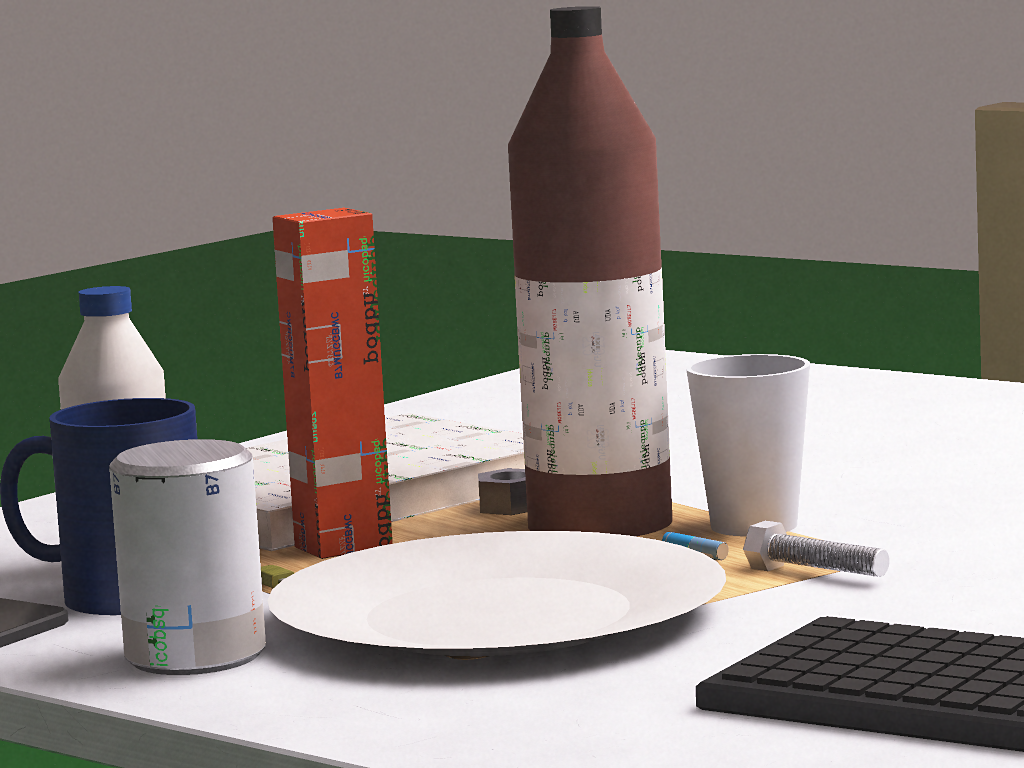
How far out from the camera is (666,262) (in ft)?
23.34

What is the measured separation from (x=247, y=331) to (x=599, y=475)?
470.8 cm

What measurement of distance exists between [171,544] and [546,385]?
0.32 meters

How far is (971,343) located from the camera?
5.88 meters

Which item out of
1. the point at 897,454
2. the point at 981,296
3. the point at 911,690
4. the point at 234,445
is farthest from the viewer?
the point at 981,296

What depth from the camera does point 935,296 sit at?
21.140 feet

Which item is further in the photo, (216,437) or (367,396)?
(216,437)

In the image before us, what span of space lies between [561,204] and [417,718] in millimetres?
407

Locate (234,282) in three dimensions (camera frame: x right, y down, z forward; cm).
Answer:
(-65.1, -23.8, 716.3)

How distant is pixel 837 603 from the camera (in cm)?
164.2

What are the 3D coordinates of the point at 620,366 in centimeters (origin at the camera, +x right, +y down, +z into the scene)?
(6.4, -1.0, 179.2)

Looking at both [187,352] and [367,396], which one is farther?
[187,352]

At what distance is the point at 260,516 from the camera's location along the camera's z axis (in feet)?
6.00

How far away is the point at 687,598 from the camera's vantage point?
1.61 metres

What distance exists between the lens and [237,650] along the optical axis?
5.165 ft

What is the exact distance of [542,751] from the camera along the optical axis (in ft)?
4.63

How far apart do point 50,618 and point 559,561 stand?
0.29 metres

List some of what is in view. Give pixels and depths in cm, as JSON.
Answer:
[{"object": "cup", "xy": [750, 437], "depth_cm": 178.0}, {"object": "battery", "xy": [699, 544], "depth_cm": 175.1}]
